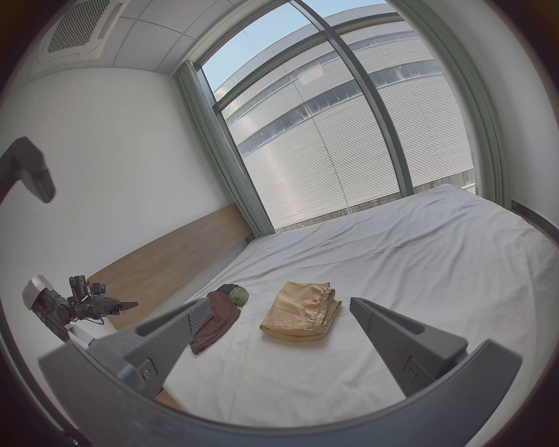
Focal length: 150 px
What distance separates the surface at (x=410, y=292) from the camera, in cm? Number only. 34.8
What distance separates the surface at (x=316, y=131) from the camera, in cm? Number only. 122.0
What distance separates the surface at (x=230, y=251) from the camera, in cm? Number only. 143.7
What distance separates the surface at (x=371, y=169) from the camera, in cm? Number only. 116.0
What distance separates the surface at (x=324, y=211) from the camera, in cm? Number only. 144.8
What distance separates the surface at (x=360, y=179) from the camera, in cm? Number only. 122.2
